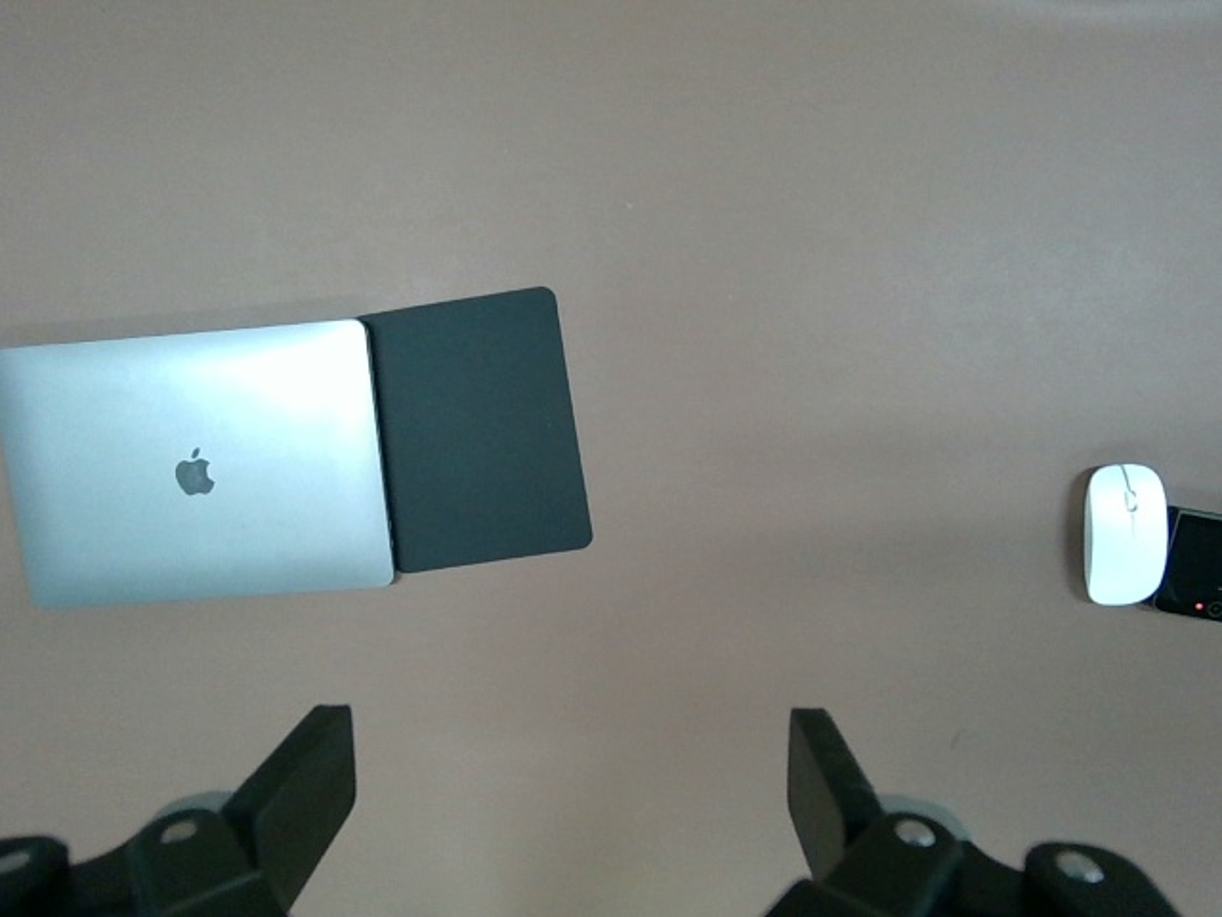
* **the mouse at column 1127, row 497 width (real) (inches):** 2.4
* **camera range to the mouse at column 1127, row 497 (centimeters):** 56.4
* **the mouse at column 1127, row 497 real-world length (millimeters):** 109
